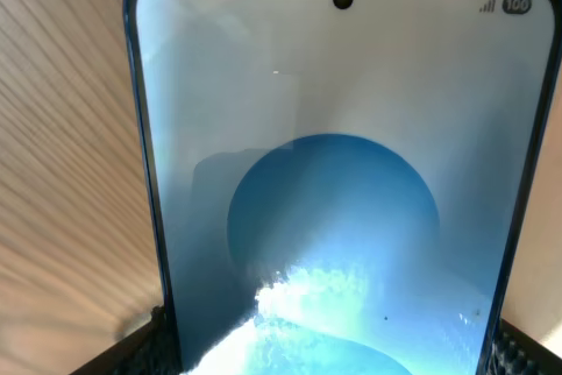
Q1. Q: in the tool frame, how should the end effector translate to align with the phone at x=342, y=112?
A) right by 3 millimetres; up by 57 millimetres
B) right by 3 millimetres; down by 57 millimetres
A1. A

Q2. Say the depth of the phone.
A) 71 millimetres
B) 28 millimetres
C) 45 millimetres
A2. A

